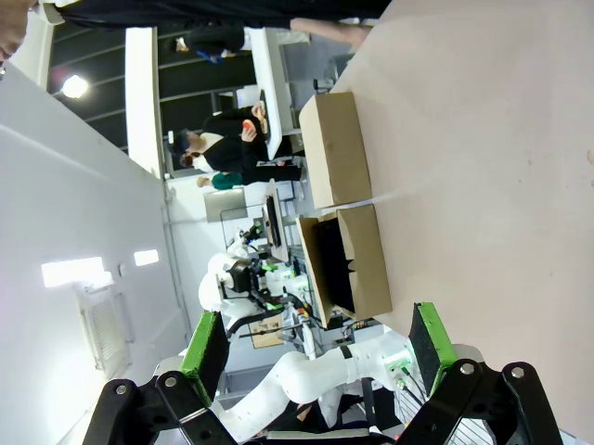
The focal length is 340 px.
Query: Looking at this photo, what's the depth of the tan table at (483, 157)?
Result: 13.9 in
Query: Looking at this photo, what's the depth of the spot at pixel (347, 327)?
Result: 99.0 in
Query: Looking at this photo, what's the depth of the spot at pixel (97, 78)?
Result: 182.3 in
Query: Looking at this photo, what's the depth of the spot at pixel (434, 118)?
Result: 17.0 in
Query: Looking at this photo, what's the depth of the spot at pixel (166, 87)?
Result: 208.3 in
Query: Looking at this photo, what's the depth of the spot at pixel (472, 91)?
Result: 13.4 in
